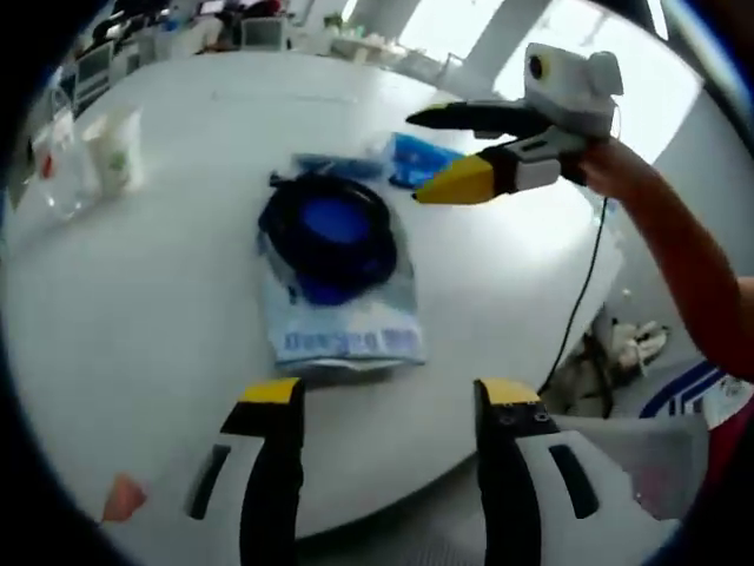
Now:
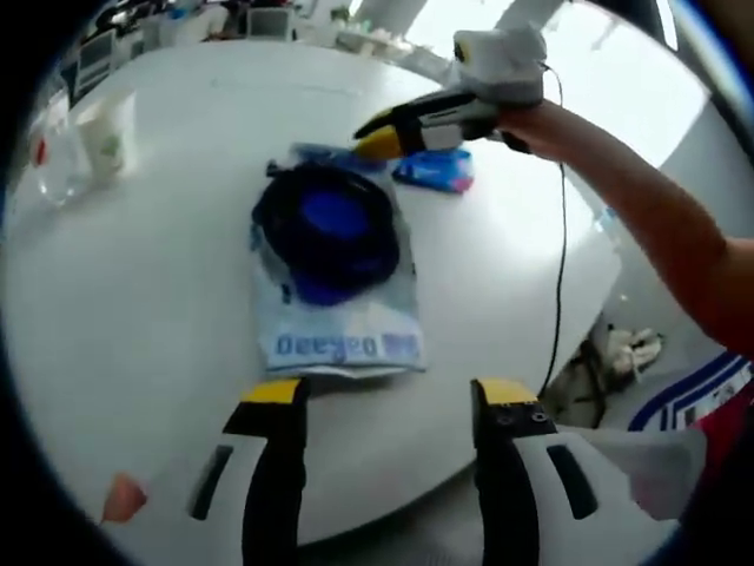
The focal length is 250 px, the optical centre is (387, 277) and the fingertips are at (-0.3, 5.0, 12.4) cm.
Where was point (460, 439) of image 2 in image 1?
[459, 431]
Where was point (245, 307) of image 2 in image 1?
[253, 308]
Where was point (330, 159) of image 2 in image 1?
[329, 169]
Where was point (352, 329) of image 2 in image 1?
[355, 326]
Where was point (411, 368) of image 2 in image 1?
[411, 361]
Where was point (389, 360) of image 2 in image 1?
[390, 353]
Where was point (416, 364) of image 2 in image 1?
[416, 358]
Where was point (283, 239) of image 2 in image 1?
[287, 245]
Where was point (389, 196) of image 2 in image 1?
[386, 201]
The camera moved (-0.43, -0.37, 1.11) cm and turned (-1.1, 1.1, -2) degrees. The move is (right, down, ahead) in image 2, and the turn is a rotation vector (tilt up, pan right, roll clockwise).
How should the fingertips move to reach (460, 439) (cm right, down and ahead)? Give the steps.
Same point in image 1: (459, 431)
Lens distortion: too large to triangulate
Depth ≈ 14.9 cm
Right of the camera ≈ 5.3 cm
Down from the camera ≈ 11.8 cm
Offset = (right, down, depth) - fingertips = (5.3, 11.8, 14.9) - (-0.3, 5.0, 12.4) = (5.6, 6.8, 2.5) cm
Is that point where the fingertips would close? no
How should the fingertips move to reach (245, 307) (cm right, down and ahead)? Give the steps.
Same point in image 1: (253, 308)
Lens distortion: too large to triangulate
Depth ≈ 13.7 cm
Right of the camera ≈ -8.8 cm
Down from the camera ≈ 1.9 cm
Offset = (right, down, depth) - fingertips = (-8.8, 1.9, 13.7) - (-0.3, 5.0, 12.4) = (-8.5, -3.1, 1.3) cm
Is that point where the fingertips would close? no
